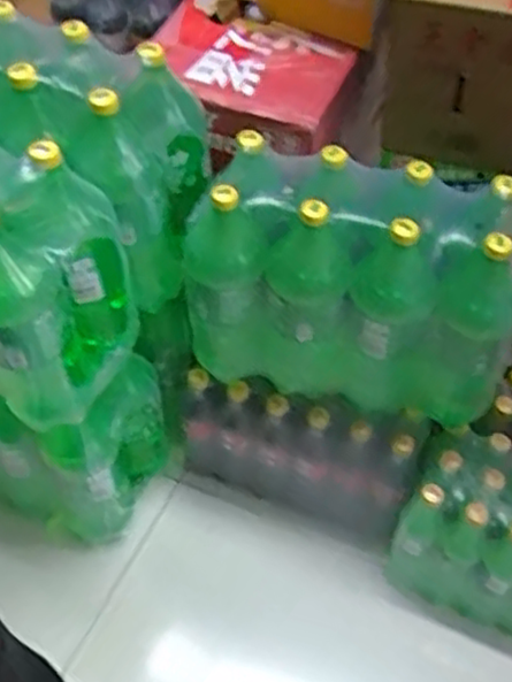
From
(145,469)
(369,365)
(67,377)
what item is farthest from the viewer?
(145,469)

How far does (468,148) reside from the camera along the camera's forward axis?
1.005 metres

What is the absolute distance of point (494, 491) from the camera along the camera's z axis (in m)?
1.026

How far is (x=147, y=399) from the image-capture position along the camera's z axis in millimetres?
1156

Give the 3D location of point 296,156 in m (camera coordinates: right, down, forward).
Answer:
(0.051, -0.231, 1.021)

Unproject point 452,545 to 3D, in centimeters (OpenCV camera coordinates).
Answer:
(26.5, 27.7, 106.7)

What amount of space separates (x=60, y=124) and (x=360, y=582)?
0.769 metres

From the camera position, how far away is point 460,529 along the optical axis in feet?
3.439

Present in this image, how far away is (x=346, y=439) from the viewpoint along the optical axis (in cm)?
111.1

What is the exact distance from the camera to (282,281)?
38.69 inches

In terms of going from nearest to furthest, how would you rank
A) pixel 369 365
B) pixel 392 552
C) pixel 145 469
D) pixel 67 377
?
pixel 67 377
pixel 369 365
pixel 392 552
pixel 145 469

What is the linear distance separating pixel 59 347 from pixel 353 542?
55.7 centimetres

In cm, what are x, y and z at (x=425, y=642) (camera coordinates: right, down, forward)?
(25.1, 44.9, 117.4)

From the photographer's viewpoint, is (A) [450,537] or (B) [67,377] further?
(A) [450,537]

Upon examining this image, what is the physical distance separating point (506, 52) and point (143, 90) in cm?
42.3

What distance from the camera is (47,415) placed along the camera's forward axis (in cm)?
95.4

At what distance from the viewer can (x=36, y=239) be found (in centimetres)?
82.5

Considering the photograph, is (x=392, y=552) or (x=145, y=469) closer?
(x=392, y=552)

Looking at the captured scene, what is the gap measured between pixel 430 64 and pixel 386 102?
0.336 feet

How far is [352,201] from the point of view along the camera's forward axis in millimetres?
970

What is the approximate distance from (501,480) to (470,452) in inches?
3.37

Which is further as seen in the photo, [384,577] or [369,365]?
[384,577]

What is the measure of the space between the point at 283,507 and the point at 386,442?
227 millimetres
